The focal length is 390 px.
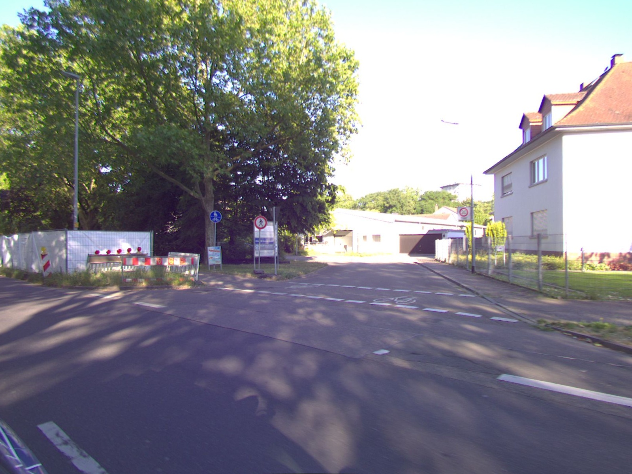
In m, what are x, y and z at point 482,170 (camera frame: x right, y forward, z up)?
(13.63, 32.35, 5.32)

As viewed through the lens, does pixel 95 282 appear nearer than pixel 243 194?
Yes

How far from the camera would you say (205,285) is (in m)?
14.1

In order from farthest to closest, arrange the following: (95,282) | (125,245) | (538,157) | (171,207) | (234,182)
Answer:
(171,207) → (234,182) → (538,157) → (125,245) → (95,282)

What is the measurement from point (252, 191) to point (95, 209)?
18090 millimetres

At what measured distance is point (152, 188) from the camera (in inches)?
1243

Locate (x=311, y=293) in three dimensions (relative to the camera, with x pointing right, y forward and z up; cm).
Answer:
(-11, 1124, -157)

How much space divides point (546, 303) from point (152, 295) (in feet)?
33.2

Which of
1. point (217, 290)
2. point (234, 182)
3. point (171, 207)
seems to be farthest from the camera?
point (171, 207)

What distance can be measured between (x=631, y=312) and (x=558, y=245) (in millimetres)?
14991

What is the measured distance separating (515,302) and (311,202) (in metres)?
17.5

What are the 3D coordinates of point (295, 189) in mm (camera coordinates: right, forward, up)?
(-1348, 25950, 3089)

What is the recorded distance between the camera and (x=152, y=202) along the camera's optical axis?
35.6 m

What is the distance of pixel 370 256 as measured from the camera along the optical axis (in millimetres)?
37739

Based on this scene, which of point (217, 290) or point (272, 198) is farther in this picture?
point (272, 198)

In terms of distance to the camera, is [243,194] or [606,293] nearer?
[606,293]

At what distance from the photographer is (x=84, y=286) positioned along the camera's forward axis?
13.9 meters

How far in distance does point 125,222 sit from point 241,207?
35.5ft

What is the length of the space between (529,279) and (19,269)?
71.3ft

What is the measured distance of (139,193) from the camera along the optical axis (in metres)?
31.6

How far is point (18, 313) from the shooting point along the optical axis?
27.2 feet

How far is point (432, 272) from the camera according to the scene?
18647 mm

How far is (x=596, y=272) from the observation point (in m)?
15.4
